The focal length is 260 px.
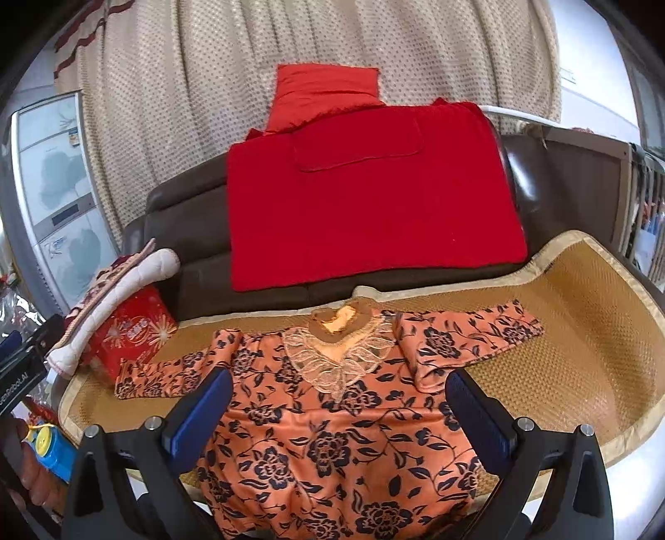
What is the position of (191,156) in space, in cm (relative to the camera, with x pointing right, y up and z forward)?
(-61.3, 56.5, 84.9)

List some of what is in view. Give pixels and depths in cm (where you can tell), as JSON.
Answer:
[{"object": "woven mat", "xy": [582, 352]}, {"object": "red blanket", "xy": [369, 195], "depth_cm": 60.4}]

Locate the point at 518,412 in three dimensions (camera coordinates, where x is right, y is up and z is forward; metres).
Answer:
(0.260, -0.175, 0.264)

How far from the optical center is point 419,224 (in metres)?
0.58

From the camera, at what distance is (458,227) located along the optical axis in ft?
1.84

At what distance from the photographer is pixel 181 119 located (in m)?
0.76

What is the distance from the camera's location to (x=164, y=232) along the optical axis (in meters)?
0.79

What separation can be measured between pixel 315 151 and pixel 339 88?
300 mm

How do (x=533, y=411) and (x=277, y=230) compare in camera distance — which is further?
(x=277, y=230)

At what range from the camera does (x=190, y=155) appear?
2.782 feet

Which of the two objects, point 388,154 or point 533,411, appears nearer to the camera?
point 533,411

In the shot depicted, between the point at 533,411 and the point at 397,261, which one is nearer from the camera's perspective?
the point at 533,411

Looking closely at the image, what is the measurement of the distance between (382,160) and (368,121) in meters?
0.13

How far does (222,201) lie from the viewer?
28.40 inches

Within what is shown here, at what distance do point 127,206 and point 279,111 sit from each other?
36.85 inches

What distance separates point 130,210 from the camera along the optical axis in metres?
0.95

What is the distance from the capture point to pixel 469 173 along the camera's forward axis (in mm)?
548

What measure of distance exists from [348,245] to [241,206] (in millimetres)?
347
